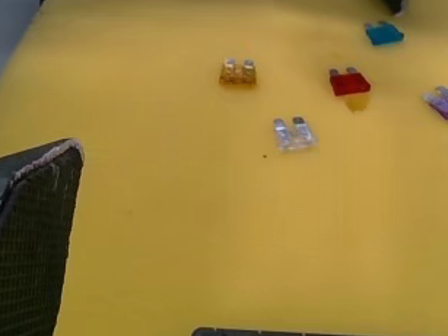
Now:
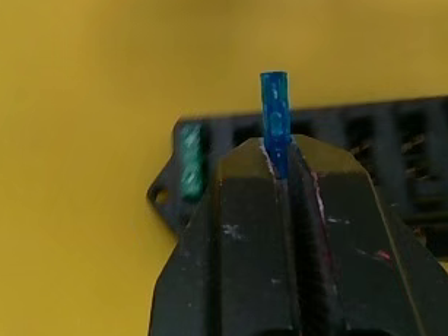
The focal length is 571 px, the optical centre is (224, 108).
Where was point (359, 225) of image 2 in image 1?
on the gripper
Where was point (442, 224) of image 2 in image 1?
out of view
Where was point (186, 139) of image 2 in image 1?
out of view
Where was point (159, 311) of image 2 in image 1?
on the gripper
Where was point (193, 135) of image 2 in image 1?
out of view
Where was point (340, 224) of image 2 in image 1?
on the gripper
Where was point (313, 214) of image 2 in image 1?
on the gripper
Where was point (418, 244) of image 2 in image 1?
on the gripper
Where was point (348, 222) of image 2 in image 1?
on the gripper
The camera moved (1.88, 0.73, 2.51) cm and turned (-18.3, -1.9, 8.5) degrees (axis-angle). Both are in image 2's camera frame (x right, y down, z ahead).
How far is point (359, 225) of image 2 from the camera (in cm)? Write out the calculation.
Match in image 1: it moves with the camera, so can't triangulate
Estimated depth ≈ 6.8 cm
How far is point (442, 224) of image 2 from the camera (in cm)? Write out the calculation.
Match in image 1: out of view, so can't triangulate
Estimated depth ≈ 15.5 cm
